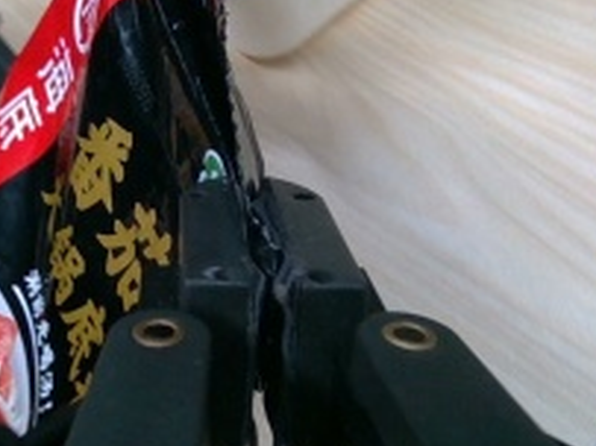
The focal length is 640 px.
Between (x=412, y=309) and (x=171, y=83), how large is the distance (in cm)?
14.5

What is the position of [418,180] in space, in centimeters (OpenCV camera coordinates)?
(4.4, -1.6, 25.1)

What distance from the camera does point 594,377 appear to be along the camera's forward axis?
0.708 feet

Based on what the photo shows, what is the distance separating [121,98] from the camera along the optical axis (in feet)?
0.375

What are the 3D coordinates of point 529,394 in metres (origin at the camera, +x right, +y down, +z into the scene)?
(0.069, 0.052, 0.215)

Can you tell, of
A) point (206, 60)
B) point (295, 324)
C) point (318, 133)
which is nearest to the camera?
point (295, 324)

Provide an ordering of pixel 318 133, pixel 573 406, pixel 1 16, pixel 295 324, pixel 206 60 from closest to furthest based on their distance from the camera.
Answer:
1. pixel 295 324
2. pixel 206 60
3. pixel 573 406
4. pixel 318 133
5. pixel 1 16

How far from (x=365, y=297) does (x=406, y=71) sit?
21.0cm

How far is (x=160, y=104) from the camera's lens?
4.33 inches

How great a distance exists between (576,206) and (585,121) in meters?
0.036

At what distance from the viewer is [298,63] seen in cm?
28.2

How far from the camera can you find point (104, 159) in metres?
0.119

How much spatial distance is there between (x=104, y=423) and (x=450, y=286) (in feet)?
0.619

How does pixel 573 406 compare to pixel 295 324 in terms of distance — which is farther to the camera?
pixel 573 406

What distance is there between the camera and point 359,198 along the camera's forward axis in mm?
250

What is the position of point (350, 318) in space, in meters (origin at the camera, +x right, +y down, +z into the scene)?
(0.006, 0.011, 0.079)

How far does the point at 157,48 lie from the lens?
10.8 centimetres

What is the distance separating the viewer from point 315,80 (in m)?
0.277

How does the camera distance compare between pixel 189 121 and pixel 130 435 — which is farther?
pixel 189 121

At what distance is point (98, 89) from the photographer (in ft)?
0.383

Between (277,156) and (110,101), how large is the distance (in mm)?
149

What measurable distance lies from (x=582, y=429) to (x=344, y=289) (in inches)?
6.35

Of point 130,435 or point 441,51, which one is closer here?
point 130,435
